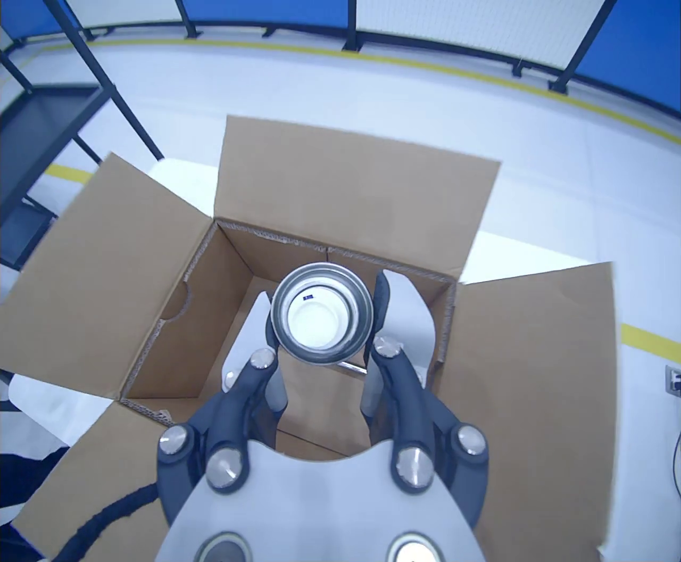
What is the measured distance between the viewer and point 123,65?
192.1 cm

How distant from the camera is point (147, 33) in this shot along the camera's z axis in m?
2.113

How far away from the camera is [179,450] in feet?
0.217

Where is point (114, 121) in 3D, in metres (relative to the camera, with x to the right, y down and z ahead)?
(-1.464, -1.142, 1.645)

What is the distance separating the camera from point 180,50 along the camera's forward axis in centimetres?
193.1

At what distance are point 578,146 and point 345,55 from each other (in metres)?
1.660

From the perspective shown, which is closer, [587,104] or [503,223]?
[503,223]

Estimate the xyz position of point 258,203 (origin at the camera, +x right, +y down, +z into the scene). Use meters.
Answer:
(-0.086, -0.098, 0.308)

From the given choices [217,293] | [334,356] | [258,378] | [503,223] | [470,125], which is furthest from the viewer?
[470,125]

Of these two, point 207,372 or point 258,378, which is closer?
point 258,378

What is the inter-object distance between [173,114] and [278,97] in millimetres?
707

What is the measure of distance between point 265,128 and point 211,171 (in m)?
0.350

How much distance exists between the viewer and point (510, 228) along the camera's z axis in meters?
1.169

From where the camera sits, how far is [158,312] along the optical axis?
282 millimetres

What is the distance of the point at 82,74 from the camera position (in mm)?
1804

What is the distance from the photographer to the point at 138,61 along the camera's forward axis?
6.310 feet

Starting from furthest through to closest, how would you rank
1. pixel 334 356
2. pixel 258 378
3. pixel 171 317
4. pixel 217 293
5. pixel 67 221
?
1. pixel 217 293
2. pixel 171 317
3. pixel 67 221
4. pixel 334 356
5. pixel 258 378

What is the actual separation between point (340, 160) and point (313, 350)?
23.9 cm

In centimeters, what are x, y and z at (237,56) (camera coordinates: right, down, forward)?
(-70.0, -177.8, 184.4)

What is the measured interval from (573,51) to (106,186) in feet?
8.032

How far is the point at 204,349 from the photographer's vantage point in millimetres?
374

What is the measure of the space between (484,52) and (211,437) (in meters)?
2.443

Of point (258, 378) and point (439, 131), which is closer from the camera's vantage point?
point (258, 378)
